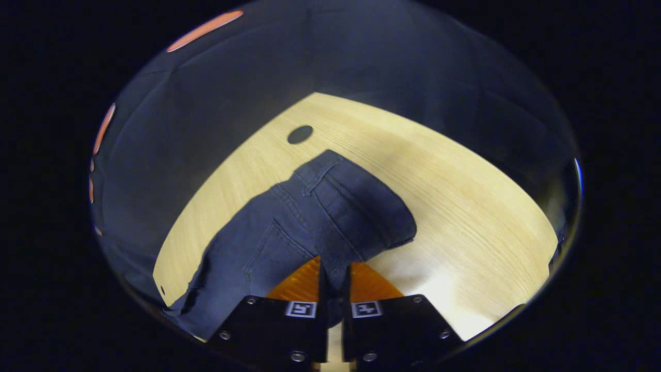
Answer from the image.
Depth estimate for the spot at pixel [344, 76], please. (Unit: inches) Return JSON. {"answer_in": 14.7}
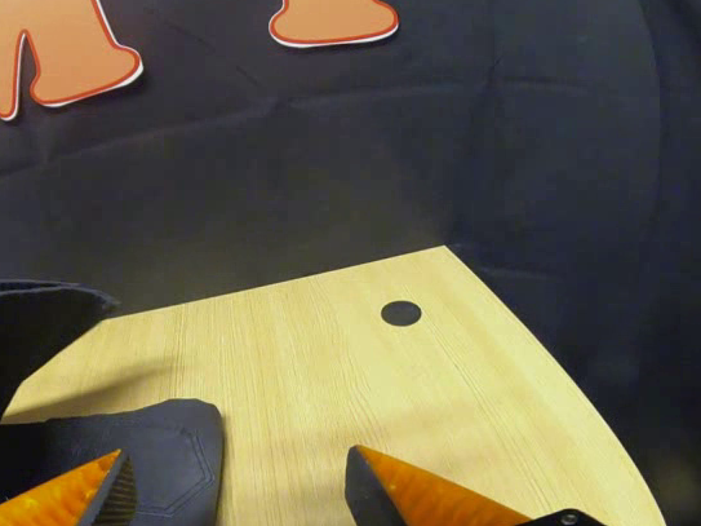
Depth estimate for the table seen at [304, 389], please. (Unit: inches) Return JSON. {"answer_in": 17.7}
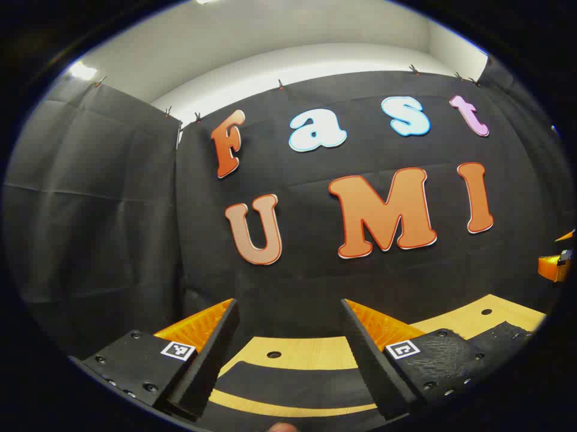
Depth estimate for the spot at pixel [282, 318], please. (Unit: inches) Return JSON. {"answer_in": 28.5}
